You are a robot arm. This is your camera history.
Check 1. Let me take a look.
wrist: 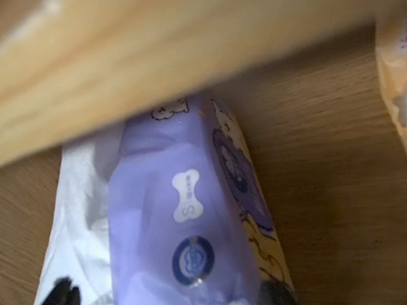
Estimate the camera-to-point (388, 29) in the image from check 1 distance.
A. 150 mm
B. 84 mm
A. 150 mm
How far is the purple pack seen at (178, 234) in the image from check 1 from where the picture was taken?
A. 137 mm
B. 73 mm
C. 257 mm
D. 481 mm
A. 137 mm
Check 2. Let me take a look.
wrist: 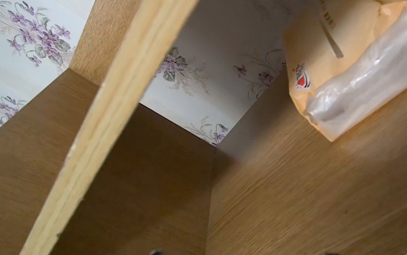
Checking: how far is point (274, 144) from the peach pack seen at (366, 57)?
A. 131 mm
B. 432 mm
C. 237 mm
A. 131 mm
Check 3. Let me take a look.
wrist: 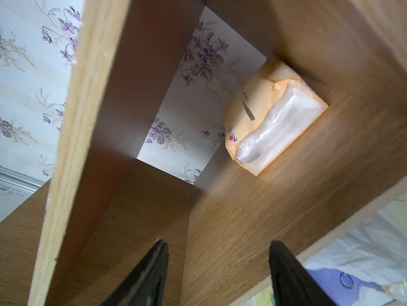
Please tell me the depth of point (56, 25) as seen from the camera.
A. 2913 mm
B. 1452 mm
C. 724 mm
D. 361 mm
D. 361 mm
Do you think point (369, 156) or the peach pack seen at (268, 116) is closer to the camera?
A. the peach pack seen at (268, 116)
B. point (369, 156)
B. point (369, 156)
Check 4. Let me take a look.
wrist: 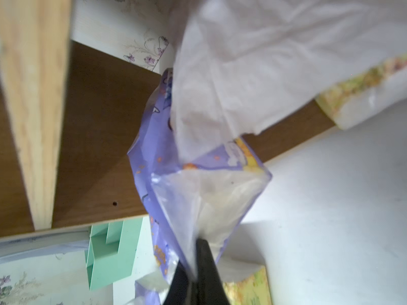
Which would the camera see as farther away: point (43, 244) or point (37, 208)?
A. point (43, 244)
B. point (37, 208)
A. point (43, 244)
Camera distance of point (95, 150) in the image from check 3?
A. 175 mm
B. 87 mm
B. 87 mm
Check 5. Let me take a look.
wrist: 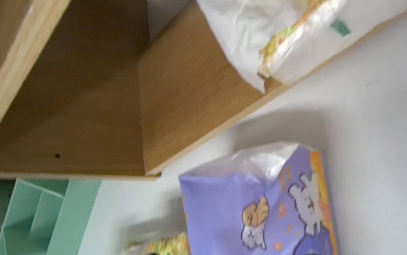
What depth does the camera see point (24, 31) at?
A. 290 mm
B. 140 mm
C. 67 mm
B. 140 mm
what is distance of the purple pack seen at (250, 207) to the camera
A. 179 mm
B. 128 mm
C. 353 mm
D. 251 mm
A. 179 mm
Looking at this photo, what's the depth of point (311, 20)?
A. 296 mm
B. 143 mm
B. 143 mm
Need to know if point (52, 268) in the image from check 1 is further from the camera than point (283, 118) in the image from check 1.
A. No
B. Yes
A. No
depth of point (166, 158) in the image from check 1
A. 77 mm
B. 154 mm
B. 154 mm
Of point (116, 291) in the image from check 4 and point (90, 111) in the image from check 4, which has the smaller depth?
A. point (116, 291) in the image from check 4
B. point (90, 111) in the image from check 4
B. point (90, 111) in the image from check 4
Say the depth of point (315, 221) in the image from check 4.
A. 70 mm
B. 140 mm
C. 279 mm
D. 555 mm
B. 140 mm
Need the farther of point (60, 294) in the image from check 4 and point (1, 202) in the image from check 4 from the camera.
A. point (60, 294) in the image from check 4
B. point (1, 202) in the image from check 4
A. point (60, 294) in the image from check 4
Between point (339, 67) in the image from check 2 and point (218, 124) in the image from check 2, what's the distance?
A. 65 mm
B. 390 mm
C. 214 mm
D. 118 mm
B. 390 mm
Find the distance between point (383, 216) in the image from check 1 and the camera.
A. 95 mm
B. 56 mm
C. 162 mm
C. 162 mm
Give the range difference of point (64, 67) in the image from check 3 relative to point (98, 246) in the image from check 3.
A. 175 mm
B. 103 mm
A. 175 mm
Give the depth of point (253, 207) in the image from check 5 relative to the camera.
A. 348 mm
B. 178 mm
B. 178 mm
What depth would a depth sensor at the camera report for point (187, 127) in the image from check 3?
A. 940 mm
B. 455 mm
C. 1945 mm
B. 455 mm
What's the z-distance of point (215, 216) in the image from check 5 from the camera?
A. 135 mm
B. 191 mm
B. 191 mm
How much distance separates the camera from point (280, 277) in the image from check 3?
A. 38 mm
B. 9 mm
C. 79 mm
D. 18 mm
C. 79 mm
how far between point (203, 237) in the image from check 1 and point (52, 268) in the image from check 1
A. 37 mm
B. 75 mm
B. 75 mm
